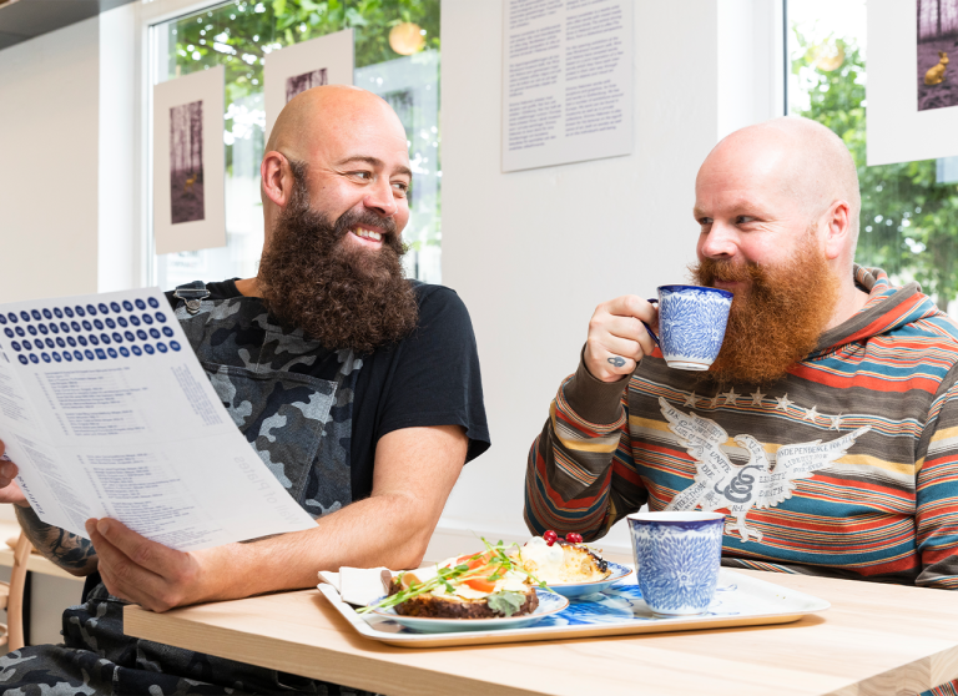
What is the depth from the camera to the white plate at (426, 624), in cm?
85.1
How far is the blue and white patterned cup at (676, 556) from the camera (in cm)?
91.2
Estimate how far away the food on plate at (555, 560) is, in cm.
106.1
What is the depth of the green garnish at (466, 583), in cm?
92.0
